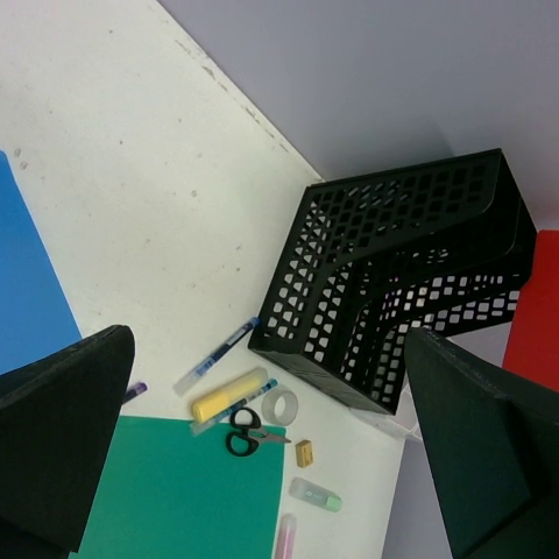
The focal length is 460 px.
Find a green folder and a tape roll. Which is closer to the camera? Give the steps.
Green folder: pixel (175, 497), depth ≈ 48.9 cm
Tape roll: pixel (281, 418), depth ≈ 60.1 cm
Compare the depths: 48.9 < 60.1
Closer to the camera: green folder
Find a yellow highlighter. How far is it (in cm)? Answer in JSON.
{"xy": [217, 401], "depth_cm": 52.2}
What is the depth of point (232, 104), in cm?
56.6
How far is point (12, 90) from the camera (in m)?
0.382
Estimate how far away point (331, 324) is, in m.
0.612
